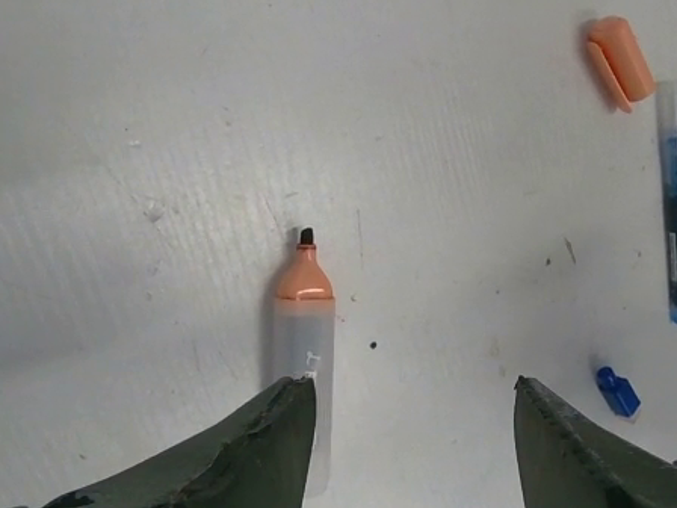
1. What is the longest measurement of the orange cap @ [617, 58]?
I'd guess 4.2 centimetres.
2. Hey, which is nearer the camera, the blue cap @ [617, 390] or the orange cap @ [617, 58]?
The orange cap is the nearer one.
